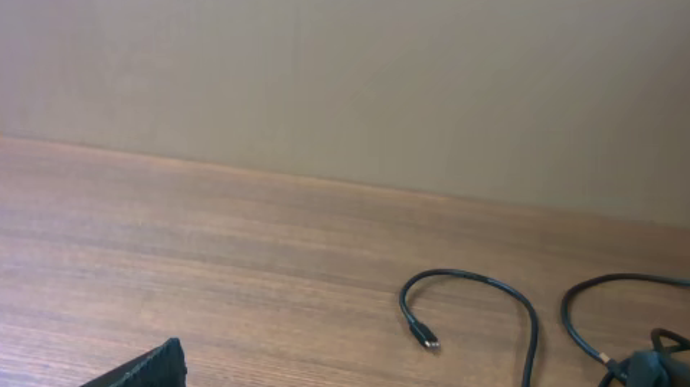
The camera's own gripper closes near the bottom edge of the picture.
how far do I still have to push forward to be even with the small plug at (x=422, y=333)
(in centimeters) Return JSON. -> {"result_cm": 22.7}
